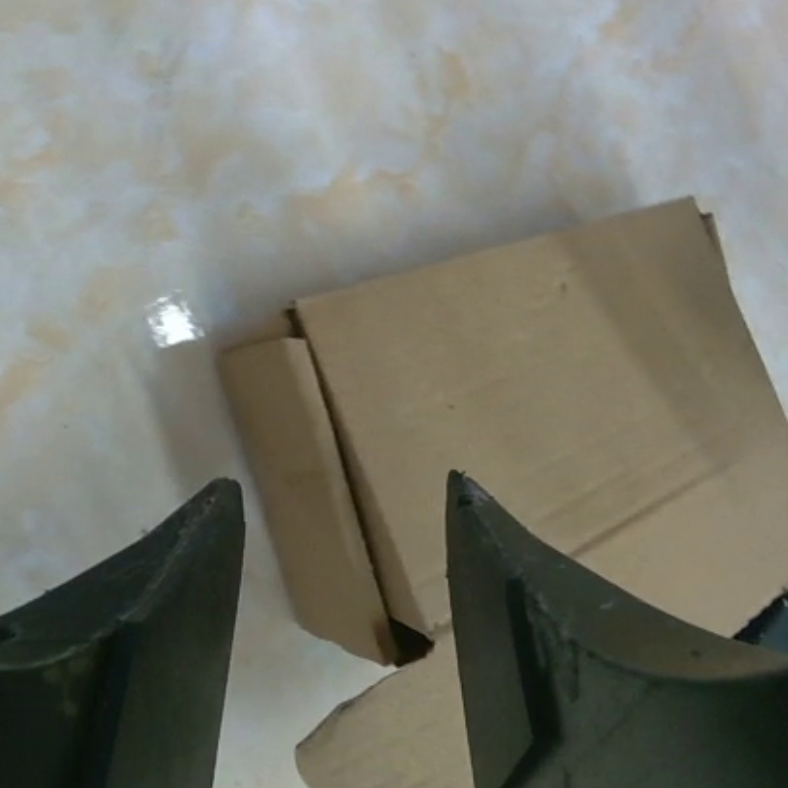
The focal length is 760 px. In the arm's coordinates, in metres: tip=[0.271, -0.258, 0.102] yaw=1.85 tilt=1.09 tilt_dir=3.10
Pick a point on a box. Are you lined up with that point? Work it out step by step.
Box: at (578, 367)
Going straight down, the gripper lands at: (192, 495)
Offset right in the picture ≈ 0.104 m
Offset up in the picture ≈ 0.039 m
Picture right, in the arm's axes = (cos(yaw), sin(yaw)) = (cos(1.85), sin(1.85)) = (-0.276, 0.961)
Picture up, in the arm's axes = (-sin(yaw), cos(yaw)) = (-0.961, -0.276)
Move = offset right × picture right + offset up × picture up = 0.104 × (-0.276, 0.961) + 0.039 × (-0.961, -0.276) = (-0.066, 0.089) m
Target = tip + move = (0.271, -0.258) + (-0.066, 0.089) = (0.205, -0.169) m
Distance to move = √((-0.066)² + 0.089²) = 0.111 m
Lined up (within 0.02 m)? 0.111 ≥ 0.02, so no
